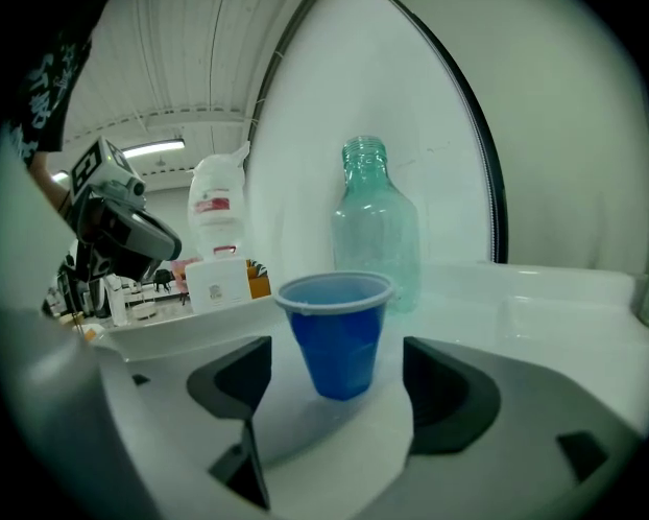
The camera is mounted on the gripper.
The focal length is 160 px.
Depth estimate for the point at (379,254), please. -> Around 173 mm.
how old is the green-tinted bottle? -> Can't tell its age from a photo.
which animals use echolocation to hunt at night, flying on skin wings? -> Many bats do, using the echoes of their calls to find insects.
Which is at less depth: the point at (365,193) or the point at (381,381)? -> The point at (381,381).
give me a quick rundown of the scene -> A wrist or gripper camera looks between two dark-tipped jaws at a cup and a clear greenish bottle on a glossy white surface. Behind them is a pale panel with a dark curved-looking edge. On the left there's robot-like hardware, part of a person's arm and a cluttered background under a white ceiling with lights.
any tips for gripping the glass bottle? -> Grip gently, keep it upright.
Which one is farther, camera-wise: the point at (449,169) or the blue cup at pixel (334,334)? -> The point at (449,169).
